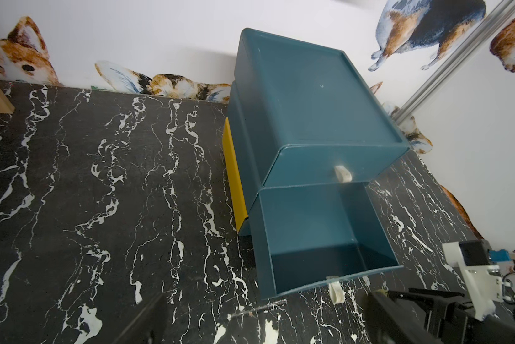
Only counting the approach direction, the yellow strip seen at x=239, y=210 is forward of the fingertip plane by 0.23 meters.
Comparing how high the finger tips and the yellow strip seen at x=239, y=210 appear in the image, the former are lower.
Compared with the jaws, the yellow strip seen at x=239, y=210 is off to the left.
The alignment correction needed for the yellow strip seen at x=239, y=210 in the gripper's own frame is 0.05 meters to the left and 0.11 meters down.
